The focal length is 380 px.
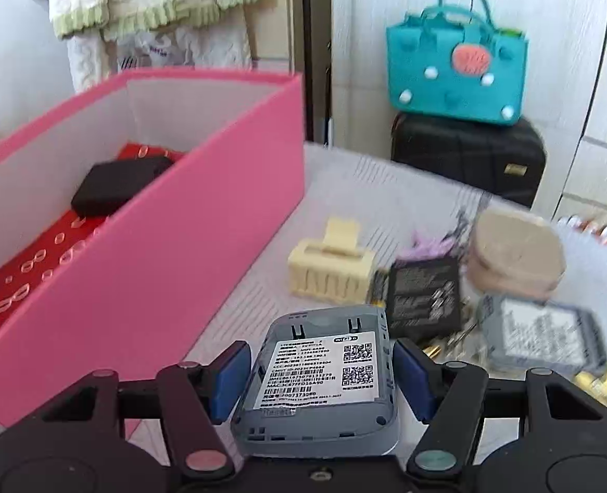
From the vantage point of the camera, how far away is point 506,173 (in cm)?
75.6

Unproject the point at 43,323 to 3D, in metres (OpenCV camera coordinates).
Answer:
(-0.096, 0.027, 0.118)

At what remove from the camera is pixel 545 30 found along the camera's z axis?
0.688 m

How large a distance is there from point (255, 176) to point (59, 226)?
0.204 m

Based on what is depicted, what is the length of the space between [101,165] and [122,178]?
40 millimetres

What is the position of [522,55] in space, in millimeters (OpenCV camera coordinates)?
(437, -394, 624)

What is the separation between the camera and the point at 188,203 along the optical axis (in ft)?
0.604

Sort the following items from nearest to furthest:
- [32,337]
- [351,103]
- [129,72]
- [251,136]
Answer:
[32,337]
[251,136]
[129,72]
[351,103]

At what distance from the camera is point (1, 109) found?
3.273 ft

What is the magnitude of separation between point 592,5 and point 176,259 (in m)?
1.023

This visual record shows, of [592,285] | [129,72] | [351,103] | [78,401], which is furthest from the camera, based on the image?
[351,103]

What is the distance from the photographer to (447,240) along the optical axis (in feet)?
0.964

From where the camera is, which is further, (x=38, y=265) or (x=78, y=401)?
(x=38, y=265)

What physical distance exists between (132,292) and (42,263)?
0.570ft

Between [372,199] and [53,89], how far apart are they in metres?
1.421

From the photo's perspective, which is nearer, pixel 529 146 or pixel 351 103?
pixel 529 146

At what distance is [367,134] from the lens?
106.7 centimetres

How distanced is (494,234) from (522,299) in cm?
5.2

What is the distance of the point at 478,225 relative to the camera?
10.54 inches

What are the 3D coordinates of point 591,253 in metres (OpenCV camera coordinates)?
(0.256, 0.004, 0.276)

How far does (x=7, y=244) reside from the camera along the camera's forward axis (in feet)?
0.857

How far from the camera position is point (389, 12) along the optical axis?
2.701 feet

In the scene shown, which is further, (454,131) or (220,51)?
(220,51)
